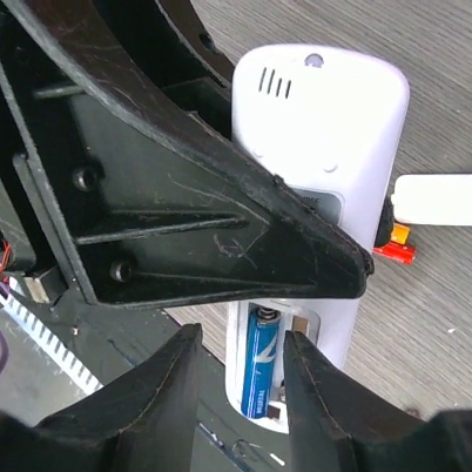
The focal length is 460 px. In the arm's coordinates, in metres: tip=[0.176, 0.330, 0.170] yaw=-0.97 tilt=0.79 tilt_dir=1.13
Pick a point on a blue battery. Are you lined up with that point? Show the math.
Blue battery: at (264, 319)
Spot straight below the gripper: (248, 332)
Gap right in the image ≈ 0.006 m
Gap up in the image ≈ 0.005 m
Image right, in the arm's axes = (cos(yaw), sin(yaw)) = (cos(-0.97), sin(-0.97)) = (0.565, -0.825)
Image up, in the arm's axes = (-sin(yaw), cos(yaw)) = (0.825, 0.565)
Move = gap right × image right + gap up × image up = 0.006 × (0.565, -0.825) + 0.005 × (0.825, 0.565) = (0.008, -0.002) m
Target = tip + move = (0.176, 0.330) + (0.008, -0.002) = (0.184, 0.328) m
Length of the move = √(0.008² + (-0.002)²) = 0.008 m
Lined up (within 0.02 m)? 0.008 < 0.02, so yes
